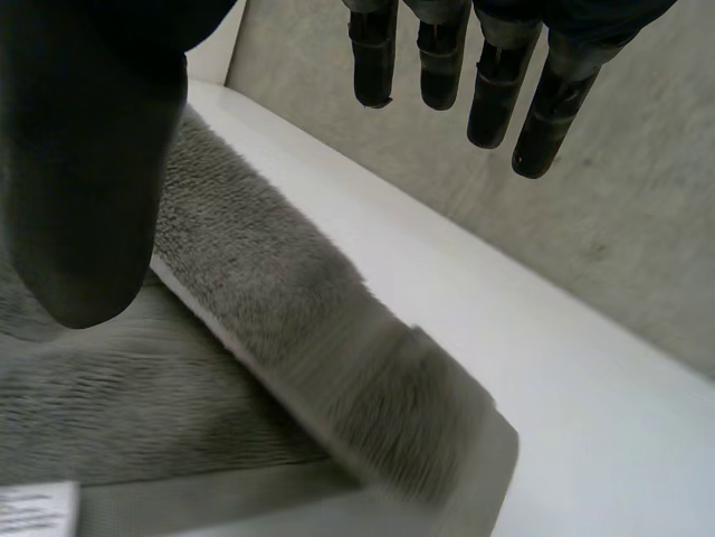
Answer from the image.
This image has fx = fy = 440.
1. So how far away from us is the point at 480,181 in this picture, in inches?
about 26.7 in
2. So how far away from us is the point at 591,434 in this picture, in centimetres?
about 35.4 cm
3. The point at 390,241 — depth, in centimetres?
about 52.8 cm
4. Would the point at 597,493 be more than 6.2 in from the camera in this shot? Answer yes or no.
yes
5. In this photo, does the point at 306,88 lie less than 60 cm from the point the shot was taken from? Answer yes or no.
no
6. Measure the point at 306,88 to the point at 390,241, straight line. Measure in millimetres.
about 449 mm
